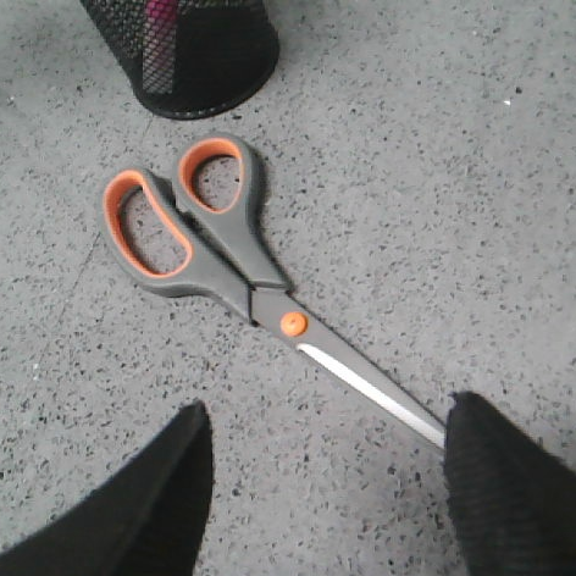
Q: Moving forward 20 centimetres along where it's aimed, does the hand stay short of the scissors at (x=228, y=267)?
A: no
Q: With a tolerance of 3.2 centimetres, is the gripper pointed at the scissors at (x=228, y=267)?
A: no
